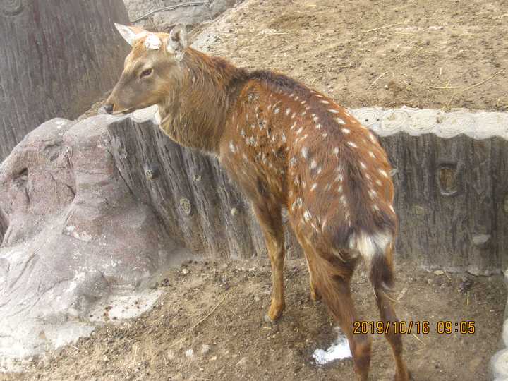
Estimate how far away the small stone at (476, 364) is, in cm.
374.2
